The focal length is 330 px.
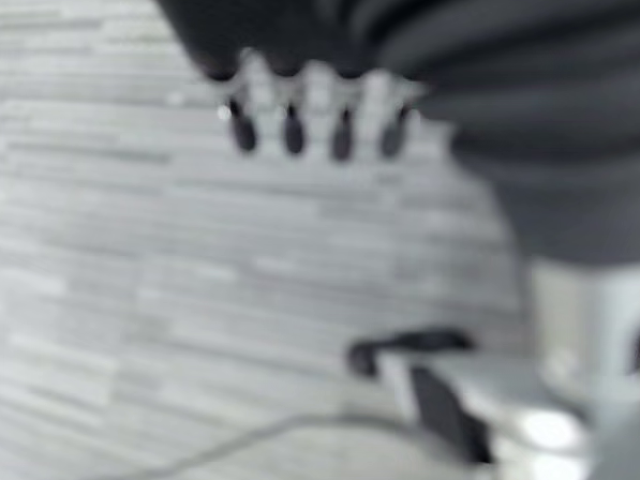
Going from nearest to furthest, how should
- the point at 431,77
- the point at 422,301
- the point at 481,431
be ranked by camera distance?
1. the point at 431,77
2. the point at 481,431
3. the point at 422,301

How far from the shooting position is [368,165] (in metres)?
0.58

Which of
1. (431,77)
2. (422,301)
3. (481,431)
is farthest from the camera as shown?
(422,301)

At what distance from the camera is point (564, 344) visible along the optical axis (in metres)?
0.16

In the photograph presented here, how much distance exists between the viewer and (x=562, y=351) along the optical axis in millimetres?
166

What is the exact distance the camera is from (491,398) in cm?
21.3

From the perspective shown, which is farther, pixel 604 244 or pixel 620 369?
pixel 620 369

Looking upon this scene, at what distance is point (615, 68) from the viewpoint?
7.6cm

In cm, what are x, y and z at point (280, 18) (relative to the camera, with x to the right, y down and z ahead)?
(-0.9, -5.2, 8.2)

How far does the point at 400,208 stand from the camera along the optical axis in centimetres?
56.2

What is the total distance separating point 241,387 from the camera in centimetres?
58.2

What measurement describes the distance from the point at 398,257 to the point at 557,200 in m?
0.46

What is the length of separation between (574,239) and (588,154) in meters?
0.04

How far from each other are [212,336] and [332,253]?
0.27m

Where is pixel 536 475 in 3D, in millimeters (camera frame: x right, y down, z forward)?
(138, 150, 200)

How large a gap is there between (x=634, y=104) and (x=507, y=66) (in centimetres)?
3.5

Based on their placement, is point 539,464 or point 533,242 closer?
point 533,242

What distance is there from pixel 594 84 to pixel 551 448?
210mm

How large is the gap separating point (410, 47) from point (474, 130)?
1.17 inches

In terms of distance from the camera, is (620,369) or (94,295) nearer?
(620,369)

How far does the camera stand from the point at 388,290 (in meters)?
0.55

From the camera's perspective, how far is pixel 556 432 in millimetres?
184

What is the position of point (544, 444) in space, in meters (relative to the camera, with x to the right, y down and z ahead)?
(0.134, 0.122, 0.188)
